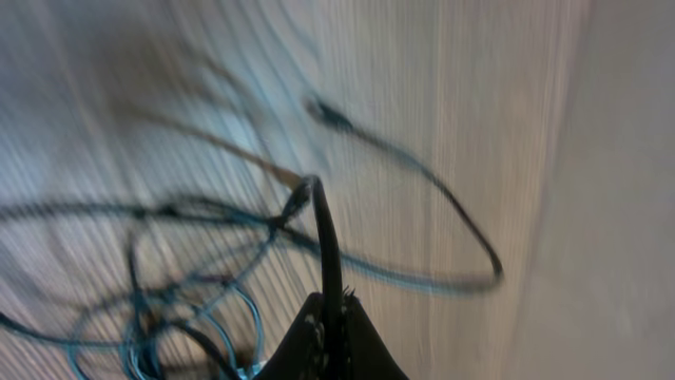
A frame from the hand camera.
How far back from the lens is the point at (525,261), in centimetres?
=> I'd estimate 42.3 cm.
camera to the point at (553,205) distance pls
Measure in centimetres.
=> The depth is 38.9 cm.
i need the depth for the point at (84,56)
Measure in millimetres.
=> Maybe 165 mm.
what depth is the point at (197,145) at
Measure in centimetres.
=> It's about 20.4 cm away.
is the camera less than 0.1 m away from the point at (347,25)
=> no
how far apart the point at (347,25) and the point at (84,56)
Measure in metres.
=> Around 0.143 m, point to point.
